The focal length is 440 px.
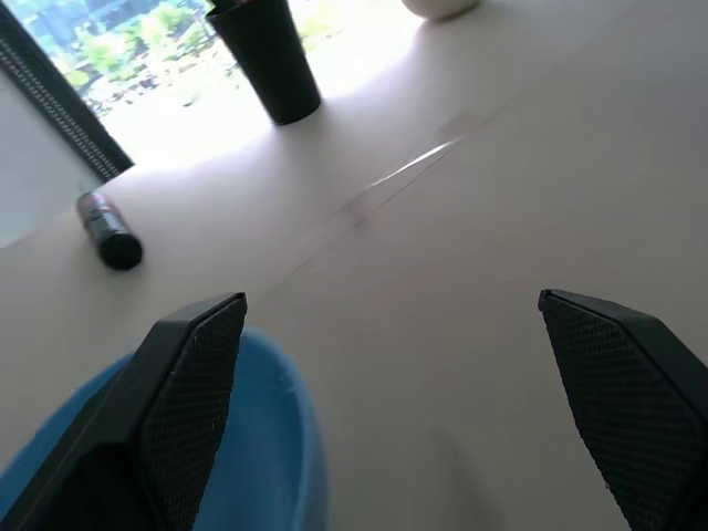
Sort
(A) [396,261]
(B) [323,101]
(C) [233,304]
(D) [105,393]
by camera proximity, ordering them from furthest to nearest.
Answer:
(B) [323,101] > (A) [396,261] > (C) [233,304] > (D) [105,393]

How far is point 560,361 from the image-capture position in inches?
3.82

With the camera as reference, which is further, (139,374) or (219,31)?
(219,31)

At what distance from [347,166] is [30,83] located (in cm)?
103.5

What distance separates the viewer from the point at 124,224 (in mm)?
422

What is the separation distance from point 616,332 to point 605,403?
0.045 ft

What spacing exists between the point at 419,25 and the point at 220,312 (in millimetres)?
562

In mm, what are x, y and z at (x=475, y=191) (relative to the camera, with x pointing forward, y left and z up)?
(272, -76, 47)

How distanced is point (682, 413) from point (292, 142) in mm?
425

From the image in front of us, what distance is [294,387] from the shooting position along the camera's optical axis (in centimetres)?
13.8

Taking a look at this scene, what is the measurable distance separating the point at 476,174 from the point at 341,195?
101 millimetres

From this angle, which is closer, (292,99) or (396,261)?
(396,261)

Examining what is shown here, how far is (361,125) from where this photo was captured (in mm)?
408

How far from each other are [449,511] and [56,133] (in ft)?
3.988

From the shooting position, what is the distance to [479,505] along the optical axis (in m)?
0.127

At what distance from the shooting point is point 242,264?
1.046 feet

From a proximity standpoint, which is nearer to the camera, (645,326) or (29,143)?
(645,326)

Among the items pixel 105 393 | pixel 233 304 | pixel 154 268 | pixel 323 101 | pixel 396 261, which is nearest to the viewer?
pixel 105 393

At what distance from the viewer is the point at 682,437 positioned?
0.198 ft

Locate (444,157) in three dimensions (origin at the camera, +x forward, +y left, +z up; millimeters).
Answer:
(313, -65, 78)

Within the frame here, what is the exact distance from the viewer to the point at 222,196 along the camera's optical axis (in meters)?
0.418

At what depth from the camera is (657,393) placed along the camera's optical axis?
65mm

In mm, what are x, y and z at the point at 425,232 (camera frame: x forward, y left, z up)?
(263, -43, 20)
